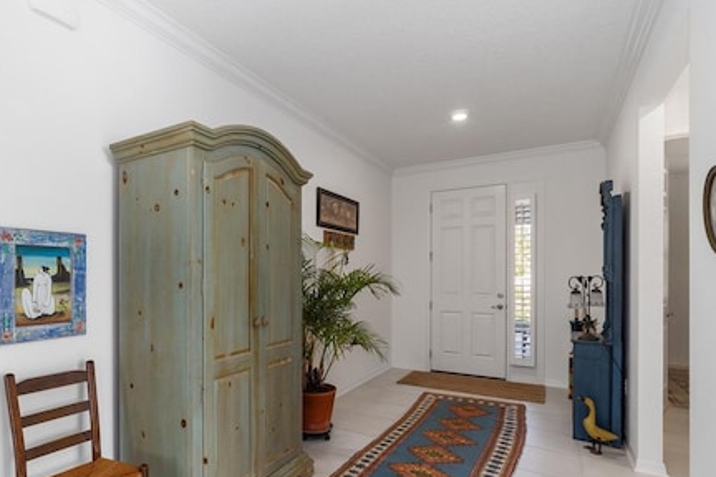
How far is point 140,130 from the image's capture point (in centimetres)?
227

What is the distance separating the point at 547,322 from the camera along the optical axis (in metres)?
5.24

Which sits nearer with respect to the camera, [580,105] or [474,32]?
[474,32]

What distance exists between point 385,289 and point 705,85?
13.4 feet

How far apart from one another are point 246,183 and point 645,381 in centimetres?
274

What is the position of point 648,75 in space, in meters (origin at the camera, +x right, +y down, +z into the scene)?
(1.56, -0.87, 2.78)

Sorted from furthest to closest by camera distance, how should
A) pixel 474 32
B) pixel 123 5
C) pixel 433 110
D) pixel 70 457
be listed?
pixel 433 110
pixel 474 32
pixel 123 5
pixel 70 457

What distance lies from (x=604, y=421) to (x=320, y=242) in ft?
8.52

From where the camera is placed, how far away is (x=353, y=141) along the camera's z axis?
4.74m

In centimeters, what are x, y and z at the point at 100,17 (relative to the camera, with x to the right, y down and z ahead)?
(-127, -108, 210)

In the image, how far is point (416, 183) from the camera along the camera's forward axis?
5.93 meters

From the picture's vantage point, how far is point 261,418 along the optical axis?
7.19ft

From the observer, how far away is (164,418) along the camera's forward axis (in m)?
1.83

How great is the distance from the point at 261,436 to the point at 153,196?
1.35 m

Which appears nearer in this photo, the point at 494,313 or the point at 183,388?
the point at 183,388

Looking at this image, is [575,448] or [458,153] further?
[458,153]

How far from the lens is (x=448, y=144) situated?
198 inches

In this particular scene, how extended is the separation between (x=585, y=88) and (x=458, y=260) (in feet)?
8.05

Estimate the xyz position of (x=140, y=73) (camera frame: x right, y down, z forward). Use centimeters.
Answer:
(-118, -88, 230)

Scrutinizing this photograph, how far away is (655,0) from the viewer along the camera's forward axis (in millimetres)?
2490

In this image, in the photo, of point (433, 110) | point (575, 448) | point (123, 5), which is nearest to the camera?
point (123, 5)

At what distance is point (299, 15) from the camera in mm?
2478

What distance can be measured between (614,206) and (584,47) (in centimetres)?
114
